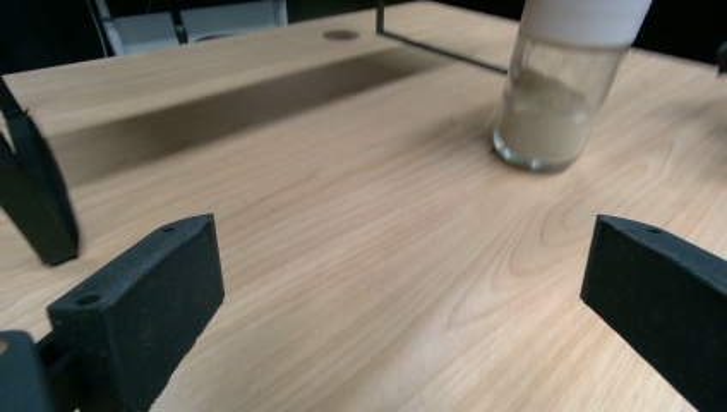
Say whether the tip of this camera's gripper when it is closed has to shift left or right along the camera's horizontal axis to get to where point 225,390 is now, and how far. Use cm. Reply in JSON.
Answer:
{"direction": "left", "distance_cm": 7.3}

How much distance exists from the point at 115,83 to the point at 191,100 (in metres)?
0.12

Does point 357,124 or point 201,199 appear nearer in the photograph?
point 201,199

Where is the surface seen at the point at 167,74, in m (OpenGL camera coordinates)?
(-0.257, 0.172, -0.484)

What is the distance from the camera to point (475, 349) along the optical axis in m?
0.19

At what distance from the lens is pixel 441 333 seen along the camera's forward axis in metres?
0.19

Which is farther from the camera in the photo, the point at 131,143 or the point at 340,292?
the point at 131,143

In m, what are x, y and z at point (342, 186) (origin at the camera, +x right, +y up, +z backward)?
(-0.017, 0.016, -0.297)

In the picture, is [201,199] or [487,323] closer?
[487,323]

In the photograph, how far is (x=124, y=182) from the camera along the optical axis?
0.30m

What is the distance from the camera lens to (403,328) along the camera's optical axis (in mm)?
196

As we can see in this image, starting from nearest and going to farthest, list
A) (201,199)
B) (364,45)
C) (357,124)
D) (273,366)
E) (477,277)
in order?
1. (273,366)
2. (477,277)
3. (201,199)
4. (357,124)
5. (364,45)

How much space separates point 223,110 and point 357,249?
0.836ft

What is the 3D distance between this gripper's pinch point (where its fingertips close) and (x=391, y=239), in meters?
0.14

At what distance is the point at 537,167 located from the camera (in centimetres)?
31.6

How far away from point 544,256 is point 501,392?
0.10 m

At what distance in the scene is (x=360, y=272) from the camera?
0.23 metres

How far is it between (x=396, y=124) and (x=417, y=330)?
240 mm

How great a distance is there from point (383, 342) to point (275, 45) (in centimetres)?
54.3

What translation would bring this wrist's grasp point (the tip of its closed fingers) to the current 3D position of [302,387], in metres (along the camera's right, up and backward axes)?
(-0.038, -0.076, -0.058)

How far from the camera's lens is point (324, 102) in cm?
42.4

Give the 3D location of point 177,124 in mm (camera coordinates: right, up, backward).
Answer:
(-189, 83, -377)

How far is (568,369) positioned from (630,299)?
120 mm

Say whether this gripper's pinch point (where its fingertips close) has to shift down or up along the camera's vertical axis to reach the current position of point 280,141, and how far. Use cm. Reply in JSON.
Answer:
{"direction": "up", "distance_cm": 6.9}

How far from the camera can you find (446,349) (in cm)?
18.7

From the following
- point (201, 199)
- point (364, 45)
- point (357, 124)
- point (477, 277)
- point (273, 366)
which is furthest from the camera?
point (364, 45)

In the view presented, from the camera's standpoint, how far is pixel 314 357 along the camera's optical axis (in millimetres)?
182
